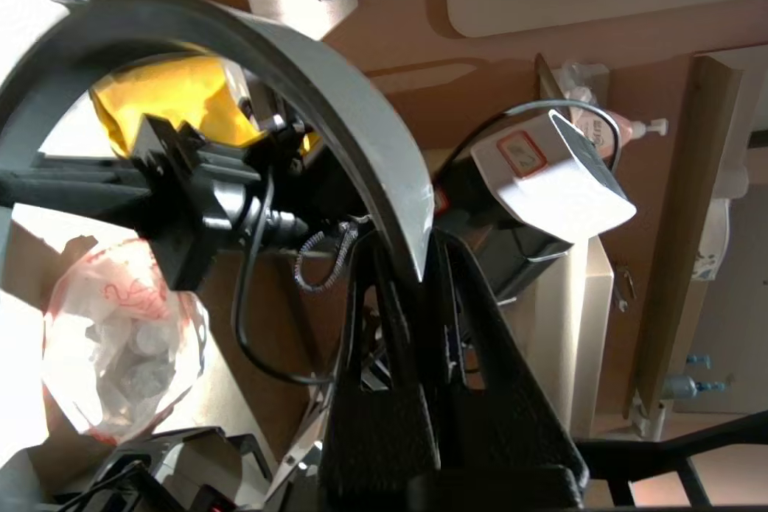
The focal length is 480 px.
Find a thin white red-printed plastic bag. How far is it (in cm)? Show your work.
Pixel: (125, 325)
Opposite edges: (60, 280), (174, 404)
Size in pixels = √((174 - 60)² + (404 - 280)²) = 168 px
True size ≈ 25.6 cm
Distance = focal length × true size / size in pixels = 480 × 25.6 / 168 = 73.1 cm
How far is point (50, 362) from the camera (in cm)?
68.8
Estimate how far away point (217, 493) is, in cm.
64.9
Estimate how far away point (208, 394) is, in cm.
107.7
